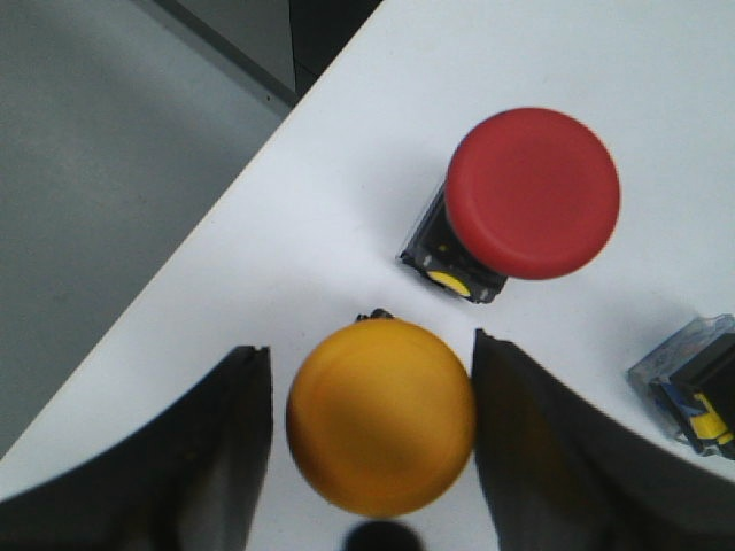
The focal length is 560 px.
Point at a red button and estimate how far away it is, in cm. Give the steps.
Location: (532, 178)
Edge pixels: (446, 193), (619, 193)
Apparent size = 619 - 446 = 173 px
Real size ≈ 3.8 cm
Depth = focal length * real size / apparent size = 560 * 3.8 / 173 = 12.3 cm
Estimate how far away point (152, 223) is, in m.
0.947
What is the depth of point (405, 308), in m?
0.193
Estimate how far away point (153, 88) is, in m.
0.987
